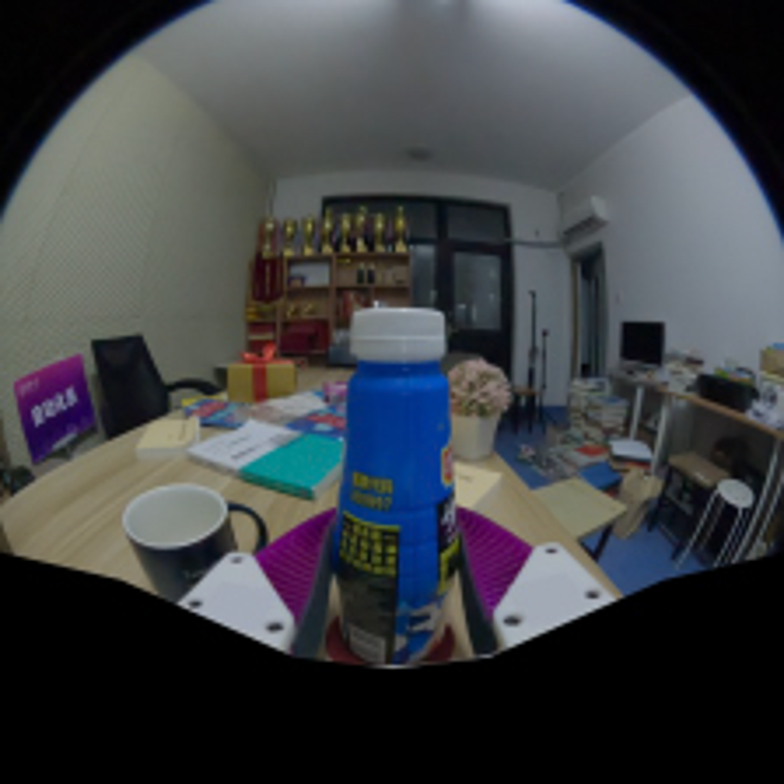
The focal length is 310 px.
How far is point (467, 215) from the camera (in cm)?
323.8
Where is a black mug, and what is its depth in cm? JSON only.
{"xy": [176, 533], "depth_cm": 16.5}
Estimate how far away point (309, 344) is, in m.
3.23
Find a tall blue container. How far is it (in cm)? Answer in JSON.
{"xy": [397, 544], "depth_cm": 9.9}
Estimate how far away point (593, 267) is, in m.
2.90
